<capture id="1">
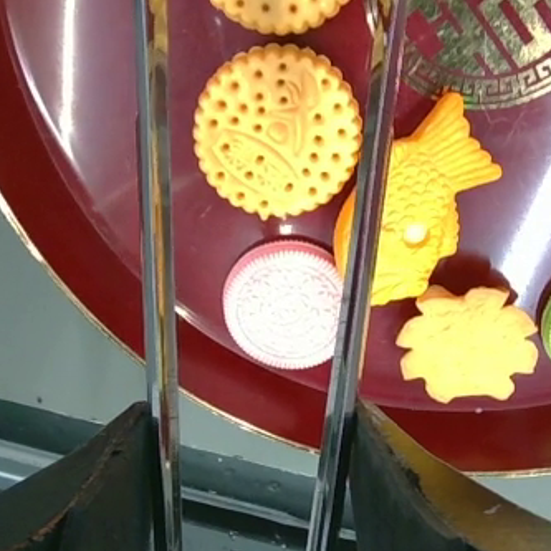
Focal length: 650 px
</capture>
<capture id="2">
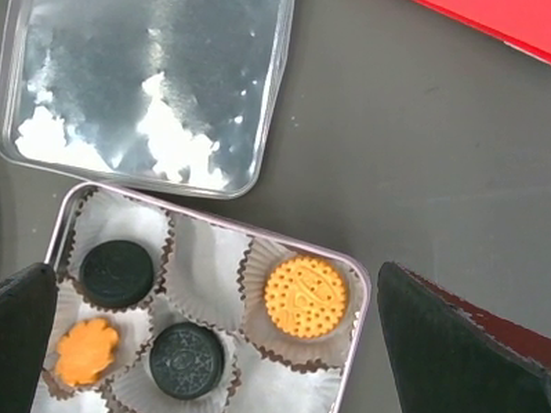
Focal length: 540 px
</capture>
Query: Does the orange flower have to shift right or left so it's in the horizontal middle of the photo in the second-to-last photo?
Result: Left.
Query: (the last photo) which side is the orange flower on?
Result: Left.
